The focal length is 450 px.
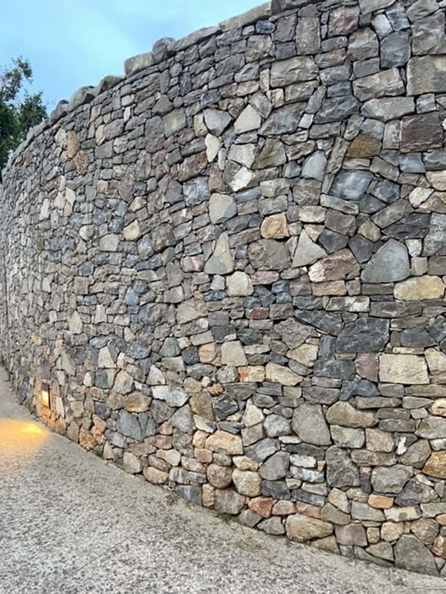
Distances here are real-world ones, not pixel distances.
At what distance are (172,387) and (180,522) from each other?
0.91m

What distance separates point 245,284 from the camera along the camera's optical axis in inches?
117

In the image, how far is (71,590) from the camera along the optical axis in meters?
2.37

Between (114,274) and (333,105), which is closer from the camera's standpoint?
(333,105)

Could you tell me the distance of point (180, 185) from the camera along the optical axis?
10.8 feet

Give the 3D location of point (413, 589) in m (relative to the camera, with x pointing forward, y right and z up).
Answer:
(2.38, 1.01, -1.55)

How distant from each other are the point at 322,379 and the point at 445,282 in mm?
887

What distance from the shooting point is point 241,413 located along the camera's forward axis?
2.99 metres

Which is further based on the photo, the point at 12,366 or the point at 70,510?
the point at 12,366

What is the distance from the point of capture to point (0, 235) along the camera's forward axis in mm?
6930

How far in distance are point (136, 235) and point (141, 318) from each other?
2.22ft

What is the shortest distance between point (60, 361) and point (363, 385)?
3.15 m

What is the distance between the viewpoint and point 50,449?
4.22m

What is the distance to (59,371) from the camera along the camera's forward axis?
4.58 m

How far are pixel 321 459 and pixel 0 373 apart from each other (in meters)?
6.02

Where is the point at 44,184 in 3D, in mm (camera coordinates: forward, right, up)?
(4836, -1919, 1212)

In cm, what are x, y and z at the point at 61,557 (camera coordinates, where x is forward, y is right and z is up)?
(263, -95, -153)

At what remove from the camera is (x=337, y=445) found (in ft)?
8.82

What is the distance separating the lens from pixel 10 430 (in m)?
4.79

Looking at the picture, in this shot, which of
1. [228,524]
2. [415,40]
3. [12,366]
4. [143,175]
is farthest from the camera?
[12,366]

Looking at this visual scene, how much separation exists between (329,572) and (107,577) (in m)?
1.23

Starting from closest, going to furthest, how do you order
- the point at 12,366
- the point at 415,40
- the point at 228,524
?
1. the point at 415,40
2. the point at 228,524
3. the point at 12,366

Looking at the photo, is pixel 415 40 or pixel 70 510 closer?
pixel 415 40
